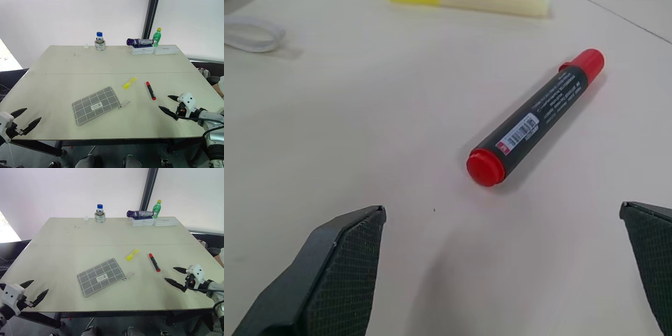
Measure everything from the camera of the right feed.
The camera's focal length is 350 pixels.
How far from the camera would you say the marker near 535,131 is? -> Roughly 16.3 centimeters
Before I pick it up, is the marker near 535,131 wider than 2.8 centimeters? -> No
